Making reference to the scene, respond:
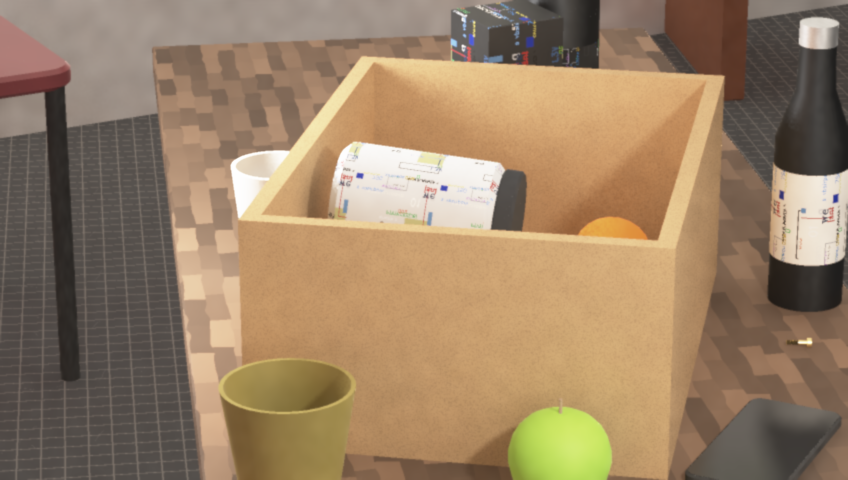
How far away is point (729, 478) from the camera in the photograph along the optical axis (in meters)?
1.731

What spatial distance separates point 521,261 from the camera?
171.3cm

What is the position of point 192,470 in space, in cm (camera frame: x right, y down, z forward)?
(-30.3, 30.1, 332.6)

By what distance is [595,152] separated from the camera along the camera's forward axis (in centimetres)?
208.6

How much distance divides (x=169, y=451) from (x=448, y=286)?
1708 mm

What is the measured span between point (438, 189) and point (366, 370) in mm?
160

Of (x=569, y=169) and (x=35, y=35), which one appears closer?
(x=569, y=169)

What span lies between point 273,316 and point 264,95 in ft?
2.759

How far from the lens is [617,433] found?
68.63 inches

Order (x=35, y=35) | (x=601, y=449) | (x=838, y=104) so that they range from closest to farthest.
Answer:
(x=601, y=449) < (x=838, y=104) < (x=35, y=35)

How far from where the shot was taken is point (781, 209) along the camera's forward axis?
6.612ft

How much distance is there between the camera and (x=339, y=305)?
175.0cm

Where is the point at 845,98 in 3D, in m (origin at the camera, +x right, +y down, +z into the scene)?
(0.801, -0.269, 4.835)

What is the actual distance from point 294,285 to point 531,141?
40.2cm

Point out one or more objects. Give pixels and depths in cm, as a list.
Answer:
- bottle [810,181]: 199.4 cm

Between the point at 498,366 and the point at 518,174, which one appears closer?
the point at 498,366

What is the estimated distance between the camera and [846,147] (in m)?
1.995

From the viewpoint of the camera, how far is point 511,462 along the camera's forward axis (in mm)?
1699
